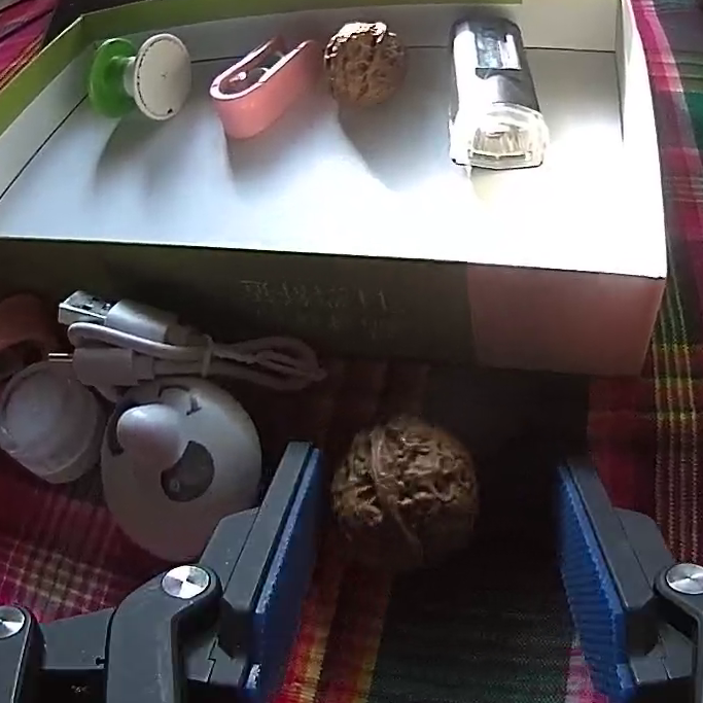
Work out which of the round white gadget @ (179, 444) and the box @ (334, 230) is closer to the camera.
The round white gadget is nearer the lens.

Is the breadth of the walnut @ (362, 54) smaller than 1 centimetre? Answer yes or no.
no

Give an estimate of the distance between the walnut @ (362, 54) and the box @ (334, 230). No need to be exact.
Somewhere around 6 centimetres.

